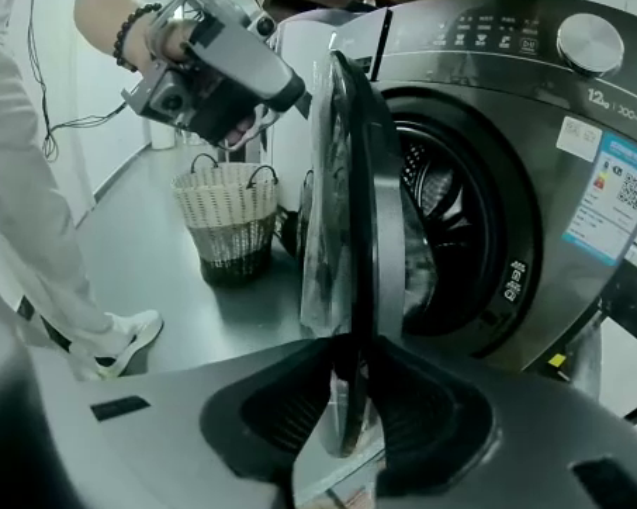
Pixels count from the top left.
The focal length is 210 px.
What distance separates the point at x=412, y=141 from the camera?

25.6cm

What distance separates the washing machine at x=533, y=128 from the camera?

12.0cm

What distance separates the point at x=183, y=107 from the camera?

15.1cm

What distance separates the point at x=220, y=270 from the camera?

84.1cm

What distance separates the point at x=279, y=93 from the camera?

10.5cm

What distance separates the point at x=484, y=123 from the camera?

16.2cm

